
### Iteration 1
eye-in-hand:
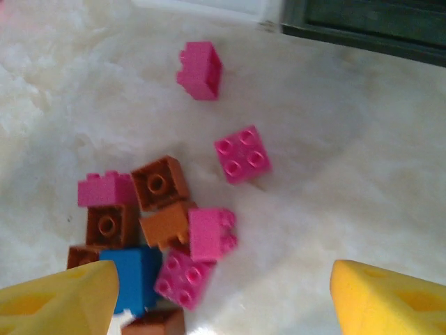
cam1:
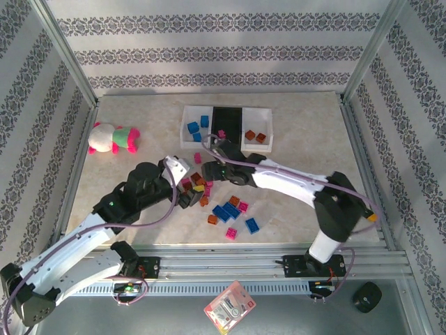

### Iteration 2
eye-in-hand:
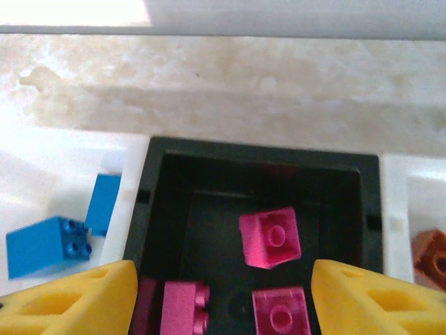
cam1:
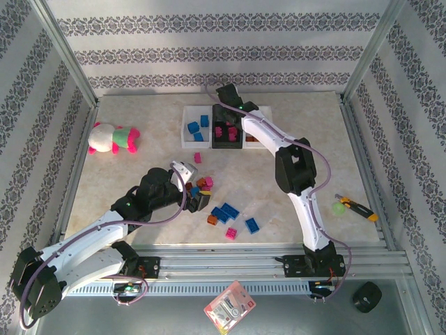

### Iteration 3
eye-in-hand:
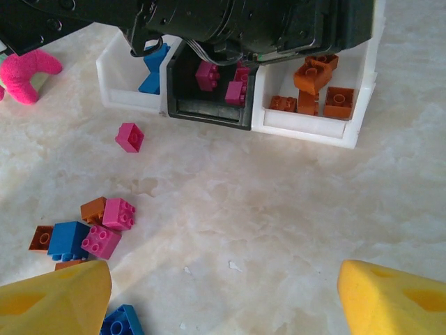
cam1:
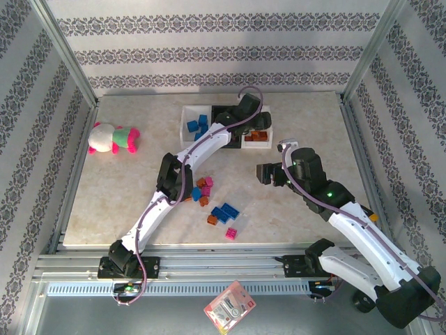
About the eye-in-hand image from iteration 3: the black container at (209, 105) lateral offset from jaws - left by 0.6 in
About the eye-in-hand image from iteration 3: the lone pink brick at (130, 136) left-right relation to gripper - left
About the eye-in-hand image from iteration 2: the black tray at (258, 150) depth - 5.7 in
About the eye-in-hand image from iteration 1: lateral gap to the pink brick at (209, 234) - left by 0.3 in
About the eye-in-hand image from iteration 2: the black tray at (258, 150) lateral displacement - right by 0.7 in
